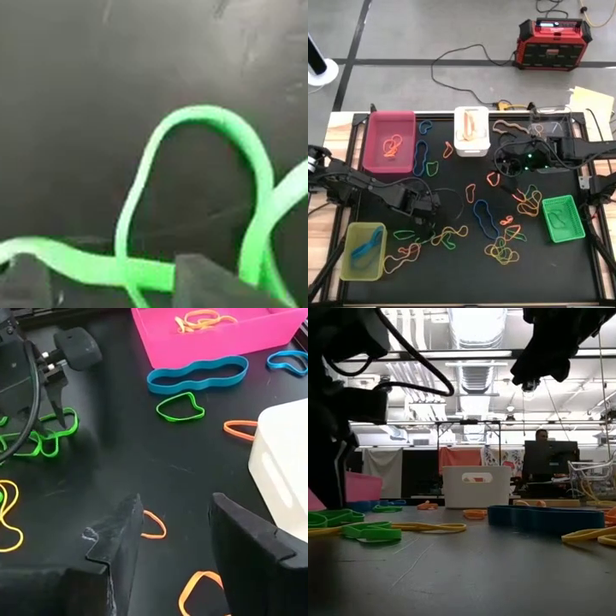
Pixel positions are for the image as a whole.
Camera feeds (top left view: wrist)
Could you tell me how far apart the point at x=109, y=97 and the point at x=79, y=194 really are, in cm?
1.9 centimetres
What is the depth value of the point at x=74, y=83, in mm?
117 millimetres
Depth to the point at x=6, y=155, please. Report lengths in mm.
116 millimetres
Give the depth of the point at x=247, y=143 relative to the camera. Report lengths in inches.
4.7 inches
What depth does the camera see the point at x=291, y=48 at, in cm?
12.0 centimetres
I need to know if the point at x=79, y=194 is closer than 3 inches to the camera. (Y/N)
N
